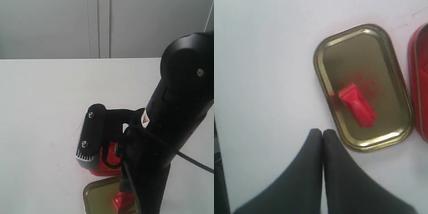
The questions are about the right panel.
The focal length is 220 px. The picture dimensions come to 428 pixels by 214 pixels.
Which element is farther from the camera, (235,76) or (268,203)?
(235,76)

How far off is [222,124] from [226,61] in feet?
0.249

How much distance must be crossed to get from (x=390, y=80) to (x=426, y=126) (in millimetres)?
66

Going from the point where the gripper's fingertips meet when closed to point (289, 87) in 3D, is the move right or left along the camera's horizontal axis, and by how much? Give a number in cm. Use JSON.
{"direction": "left", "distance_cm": 3.7}

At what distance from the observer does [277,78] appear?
0.857 feet

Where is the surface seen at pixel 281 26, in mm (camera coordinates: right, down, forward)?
(-46, -94, 254)

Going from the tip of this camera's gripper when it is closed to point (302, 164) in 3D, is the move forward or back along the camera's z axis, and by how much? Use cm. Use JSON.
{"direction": "back", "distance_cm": 3.3}

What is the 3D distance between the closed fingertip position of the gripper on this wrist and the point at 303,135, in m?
0.149

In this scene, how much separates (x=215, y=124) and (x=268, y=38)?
135mm

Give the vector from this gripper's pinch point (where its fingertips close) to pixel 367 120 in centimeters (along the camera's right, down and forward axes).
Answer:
(5.4, -1.1, 12.9)

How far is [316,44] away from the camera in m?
0.256

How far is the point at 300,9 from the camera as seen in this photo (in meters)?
0.252

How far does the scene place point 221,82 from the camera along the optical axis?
0.264 metres

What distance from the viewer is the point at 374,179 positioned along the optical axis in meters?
0.276

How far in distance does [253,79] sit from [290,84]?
0.145 feet

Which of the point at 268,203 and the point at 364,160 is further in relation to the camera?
the point at 364,160

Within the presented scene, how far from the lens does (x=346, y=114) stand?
10.13 inches

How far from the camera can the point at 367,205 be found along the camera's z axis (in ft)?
0.195

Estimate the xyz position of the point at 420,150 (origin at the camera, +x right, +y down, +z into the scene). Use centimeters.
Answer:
(11.8, 5.2, 26.7)

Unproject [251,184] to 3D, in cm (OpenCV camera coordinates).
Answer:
(-8.7, 9.6, 28.0)

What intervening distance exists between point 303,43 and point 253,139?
0.132 m

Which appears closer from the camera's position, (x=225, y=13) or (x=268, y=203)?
(x=268, y=203)

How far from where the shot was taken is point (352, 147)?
0.262m

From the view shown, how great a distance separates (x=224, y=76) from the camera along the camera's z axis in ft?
0.863

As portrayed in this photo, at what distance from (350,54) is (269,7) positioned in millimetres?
109
